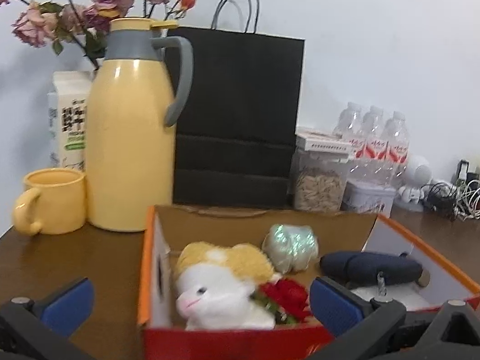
Operator: Suppose I rotate this shot 90° counterclockwise to make it portrait. Will the yellow-and-white plush toy sit lower or higher in the frame than the yellow mug?
Robot: higher
Operator: Suppose the image were accidentally flipped top-to-bottom. On which side of centre would the yellow mug then be, right or left?
Robot: left
Operator: If a robot used the yellow-and-white plush toy's position as its estimate of where the tall yellow thermos jug is, which way would that estimate be off in the image, right or left?
Robot: right
Operator: Relative to the tall yellow thermos jug, does the yellow-and-white plush toy belong to the foreground or the background of the shot?
Robot: the foreground
Operator: If this image loads line by line from the top down, which of the yellow mug or the yellow-and-white plush toy appears on screen first?
Robot: the yellow mug
Operator: Sorting the yellow mug and the tall yellow thermos jug by pixel row counted from the top, largest first, which ends up first in the list: the yellow mug or the tall yellow thermos jug?
Robot: the yellow mug
